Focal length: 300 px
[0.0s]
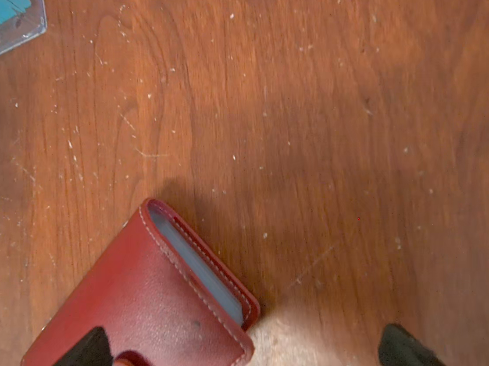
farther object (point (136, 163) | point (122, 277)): Point (136, 163).
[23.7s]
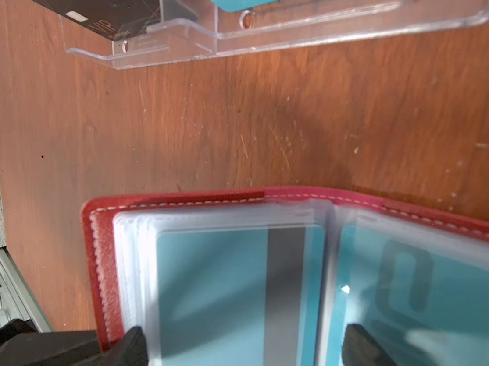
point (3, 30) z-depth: 370 millimetres.
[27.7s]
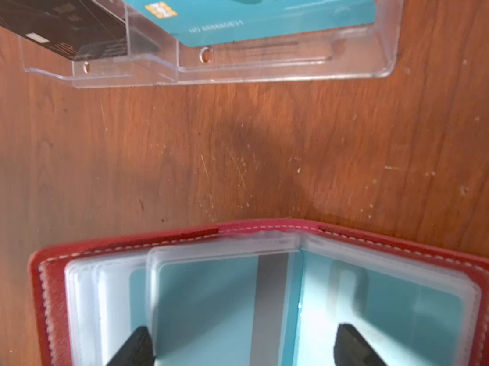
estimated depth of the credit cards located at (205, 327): 97 millimetres.
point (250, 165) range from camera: 135 millimetres.
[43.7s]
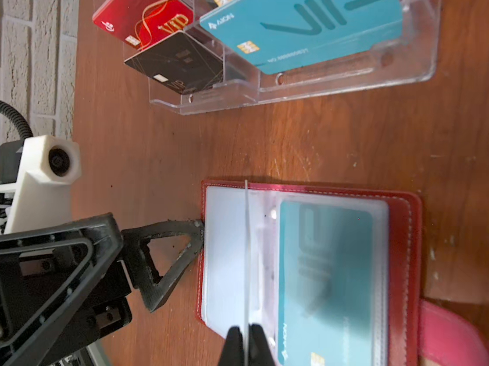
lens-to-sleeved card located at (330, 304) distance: 147 millimetres.
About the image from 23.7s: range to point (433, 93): 85 millimetres.
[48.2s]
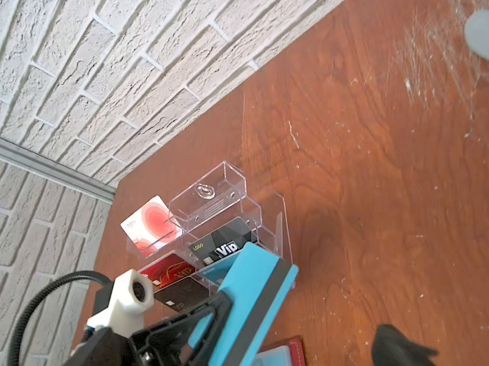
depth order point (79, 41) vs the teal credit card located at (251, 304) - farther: Point (79, 41).
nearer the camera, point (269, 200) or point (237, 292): Point (237, 292).
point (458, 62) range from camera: 270 millimetres.
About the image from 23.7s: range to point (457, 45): 80 millimetres.
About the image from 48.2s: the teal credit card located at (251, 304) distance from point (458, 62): 275 millimetres.
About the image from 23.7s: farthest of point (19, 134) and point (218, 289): Point (19, 134).
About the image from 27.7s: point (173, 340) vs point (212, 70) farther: Point (212, 70).
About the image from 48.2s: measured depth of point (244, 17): 470 millimetres.
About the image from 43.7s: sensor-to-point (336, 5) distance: 113 millimetres.
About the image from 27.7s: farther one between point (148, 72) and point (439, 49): Point (148, 72).
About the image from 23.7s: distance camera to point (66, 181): 291 millimetres.
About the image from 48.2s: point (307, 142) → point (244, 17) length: 238 millimetres.
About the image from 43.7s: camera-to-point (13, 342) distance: 130 millimetres.
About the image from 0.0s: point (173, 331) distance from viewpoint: 122 millimetres.
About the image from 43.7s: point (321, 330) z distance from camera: 152 millimetres.
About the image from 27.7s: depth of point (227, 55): 132 millimetres.
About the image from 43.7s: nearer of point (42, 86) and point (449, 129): Point (449, 129).
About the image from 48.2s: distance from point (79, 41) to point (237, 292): 518 millimetres.
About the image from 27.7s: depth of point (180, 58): 146 millimetres.
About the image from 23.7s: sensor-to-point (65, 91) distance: 261 millimetres.
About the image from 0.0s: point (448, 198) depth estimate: 115 millimetres.
